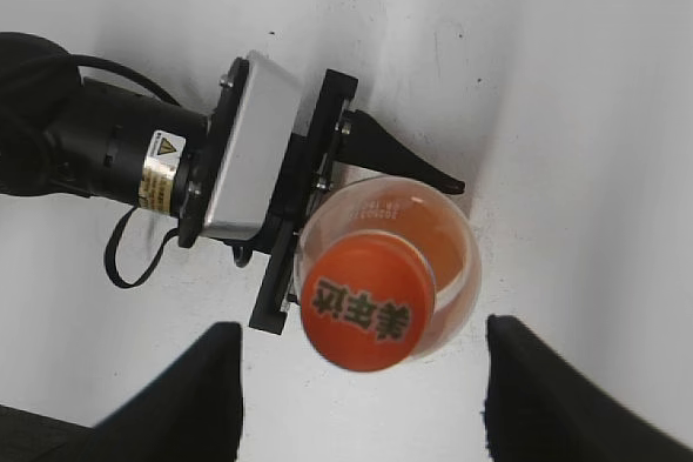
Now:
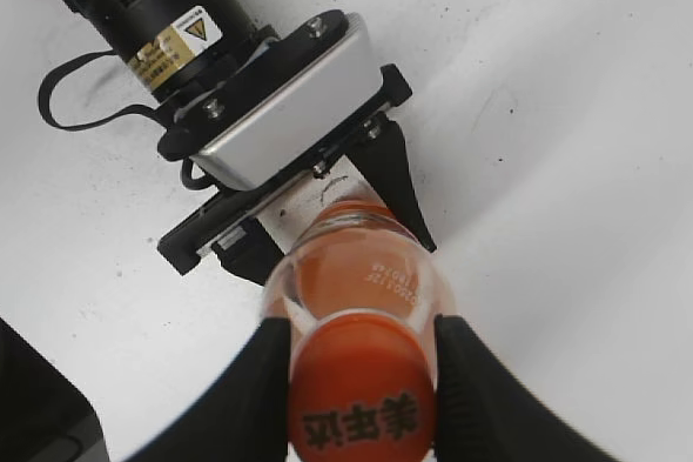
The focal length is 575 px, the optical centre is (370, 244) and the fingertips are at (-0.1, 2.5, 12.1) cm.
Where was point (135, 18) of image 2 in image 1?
[121, 170]
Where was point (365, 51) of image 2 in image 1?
[272, 70]
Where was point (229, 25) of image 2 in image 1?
[187, 128]
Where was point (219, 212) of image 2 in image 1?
[274, 267]
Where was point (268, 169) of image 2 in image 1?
[261, 206]
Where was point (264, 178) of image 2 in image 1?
[263, 214]
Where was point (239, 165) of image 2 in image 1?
[234, 216]
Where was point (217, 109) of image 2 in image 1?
[197, 187]
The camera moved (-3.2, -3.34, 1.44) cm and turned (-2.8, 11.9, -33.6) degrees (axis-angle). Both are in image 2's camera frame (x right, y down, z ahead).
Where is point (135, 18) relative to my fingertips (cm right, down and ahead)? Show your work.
Match in image 1: (121, 170)
Lens distortion: small
Corrected for the turn = (121, 170) rotated by (2.8, -11.9, 33.6) degrees = (72, -45)
Disparity in x = 72 − 135 = -63 px
Pixels from centre = 72 − 370 = -298 px
Depth = (focal length × move right − pixels from centre × move ahead) ÷ disparity = (575 × (-3.2) − (-298) × 1.44) ÷ (-63) = (-1840 − (-429.12)) ÷ (-63) = -1410.88 ÷ (-63) = 22.4 cm
Right of the camera = (x − centre x) × depth ÷ focal length = (135 − 370) × 22.4 ÷ 575 = -9.2 cm
Down from the camera = (y − centre y) × depth ÷ focal length = (18 − 244) × 22.4 ÷ 575 = -8.8 cm
Offset = (right, down, depth) − fingertips = (-9.2, -8.8, 22.4) − (-0.1, 2.5, 12.1) = (-9.1, -11.3, 10.3) cm
If I closed now, would that point be between the fingertips? no
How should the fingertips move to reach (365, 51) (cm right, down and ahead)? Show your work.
Match in image 1: (272, 70)
Lens distortion: small
Corrected for the turn = (272, 70) rotated by (2.8, -11.9, 33.6) degrees = (278, -29)
Disparity in x = 278 − 365 = -87 px
Pixels from centre = 278 − 370 = -92 px
Depth = (focal length × move right − pixels from centre × move ahead) ÷ disparity = (575 × (-3.2) − (-92) × 1.44) ÷ (-87) = (-1840 − (-132.48)) ÷ (-87) = -1707.52 ÷ (-87) = 19.6 cm
Right of the camera = (x − centre x) × depth ÷ focal length = (365 − 370) × 19.6 ÷ 575 = -0.2 cm
Down from the camera = (y − centre y) × depth ÷ focal length = (51 − 244) × 19.6 ÷ 575 = -6.6 cm
Offset = (right, down, depth) − fingertips = (-0.2, -6.6, 19.6) − (-0.1, 2.5, 12.1) = (-0.1, -9.1, 7.5) cm
If I closed now, would that point be between the fingertips? no
